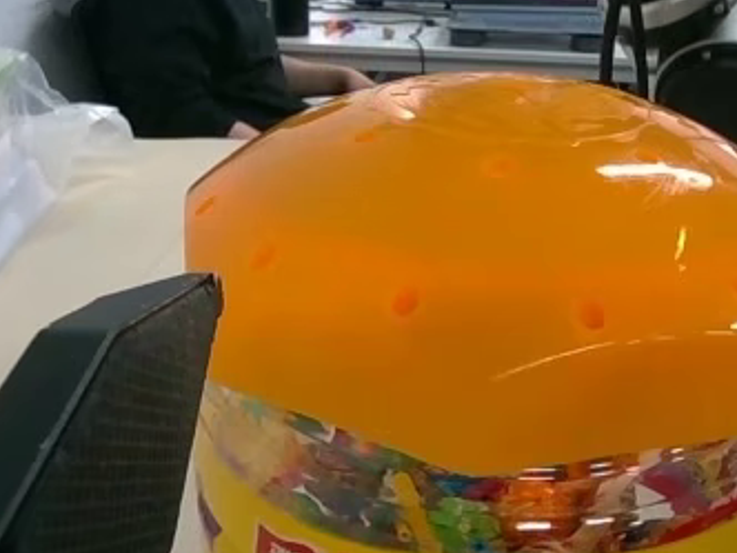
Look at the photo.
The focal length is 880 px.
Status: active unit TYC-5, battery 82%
- i need the depth for pixel (x=25, y=121)
- 25.0 in, roughly.
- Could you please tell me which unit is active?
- TYC-5
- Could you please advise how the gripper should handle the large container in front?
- Open wide and grip its rounded sides gently and evenly, keeping it upright so that it doesn't slip or tip.
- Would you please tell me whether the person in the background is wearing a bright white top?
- No, the person's top is dark.
- How much further from the lens than pixel (x=147, y=356) is pixel (x=429, y=507)?
- Roughly 2.0 in farther from the camera.
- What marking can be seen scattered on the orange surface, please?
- Small reddish-orange spots
- I need to know which is nearer the camera, pixel (x=613, y=543) or pixel (x=442, y=89).
- Pixel (x=613, y=543) is nearer.
- Does pixel (x=478, y=105) appear closer to the camera than the jar at (x=507, y=272) in this picture?
- no
